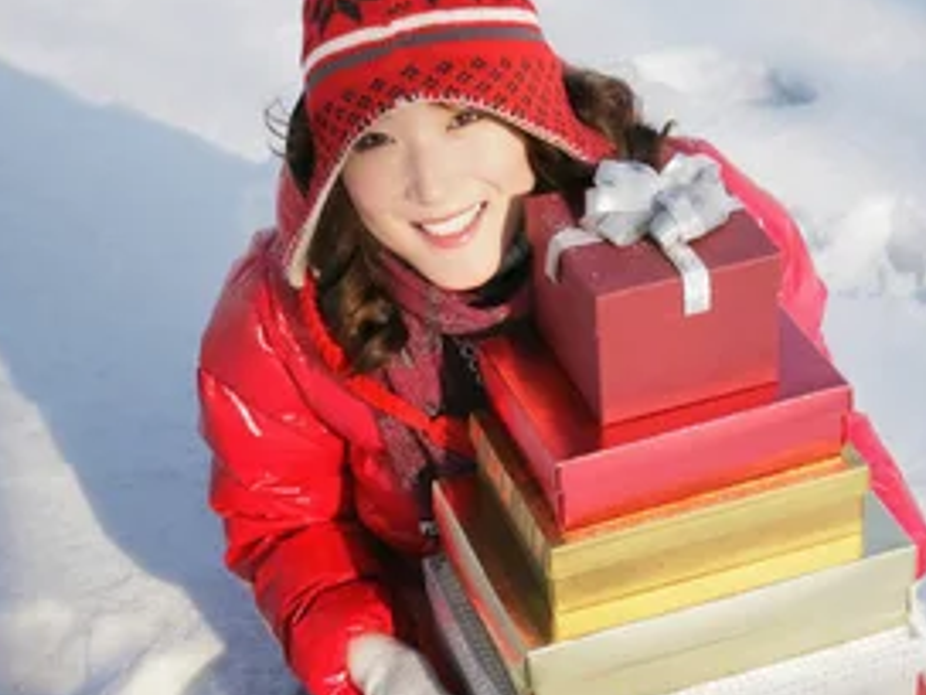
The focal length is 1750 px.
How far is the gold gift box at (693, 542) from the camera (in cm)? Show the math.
Edges: (477, 470), (865, 500)
Real span ≈ 24.8 cm
Span in the image = √((865 - 477)² + (500 - 470)²) = 389 px
Distance = focal length × real span / span in the image = 1750 × 24.8 / 389 = 111.6 cm
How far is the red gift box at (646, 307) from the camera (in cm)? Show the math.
Edges: (535, 314), (779, 314)
Real span ≈ 14.8 cm
Span in the image = 779 - 535 = 244 px
Distance = focal length × real span / span in the image = 1750 × 14.8 / 244 = 106.1 cm
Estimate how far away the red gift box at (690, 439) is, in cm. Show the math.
Edges: (511, 442), (827, 357)
Real span ≈ 20.4 cm
Span in the image = √((827 - 511)² + (442 - 357)²) = 327 px
Distance = focal length × real span / span in the image = 1750 × 20.4 / 327 = 109.2 cm
